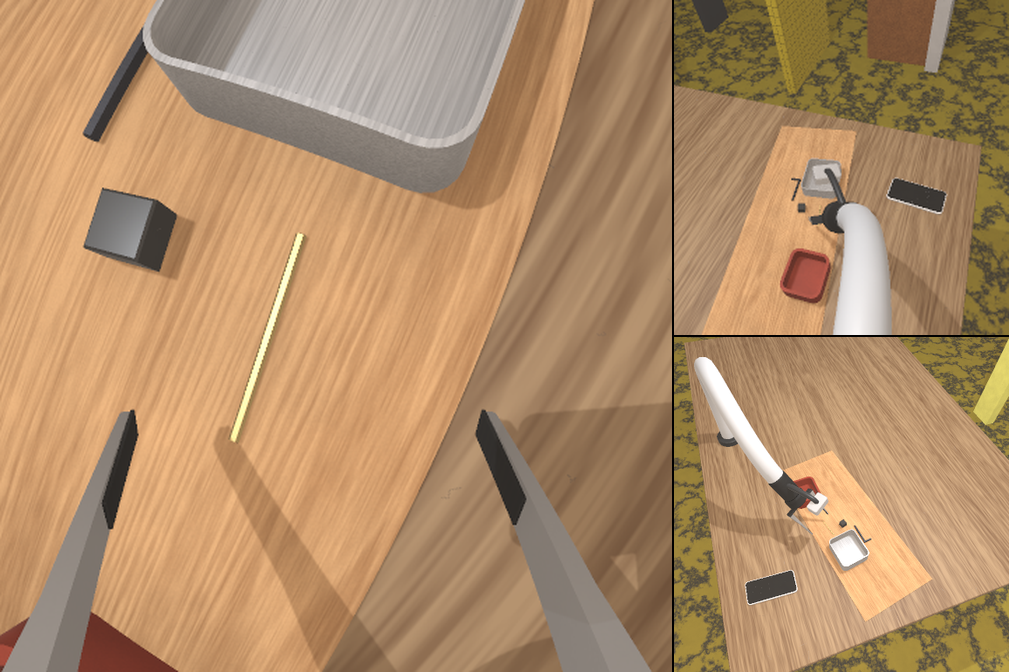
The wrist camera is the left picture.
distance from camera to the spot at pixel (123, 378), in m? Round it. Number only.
0.16
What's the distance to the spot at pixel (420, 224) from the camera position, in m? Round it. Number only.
0.16
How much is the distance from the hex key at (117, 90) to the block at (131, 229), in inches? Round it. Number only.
2
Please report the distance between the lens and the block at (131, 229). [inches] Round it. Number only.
6
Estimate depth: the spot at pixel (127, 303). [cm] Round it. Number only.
16
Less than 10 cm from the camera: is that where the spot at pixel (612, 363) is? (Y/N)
N
